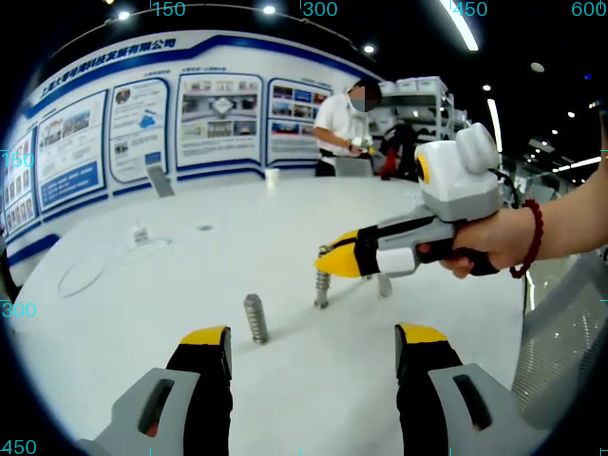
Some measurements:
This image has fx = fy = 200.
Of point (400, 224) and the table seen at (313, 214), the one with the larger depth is the table seen at (313, 214).
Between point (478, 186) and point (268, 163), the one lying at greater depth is point (268, 163).
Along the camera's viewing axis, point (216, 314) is 20.3 cm out.
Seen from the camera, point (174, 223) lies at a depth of 47.4 cm.
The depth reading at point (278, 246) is 37.4 cm.
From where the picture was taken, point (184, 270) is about 28.0 cm away.
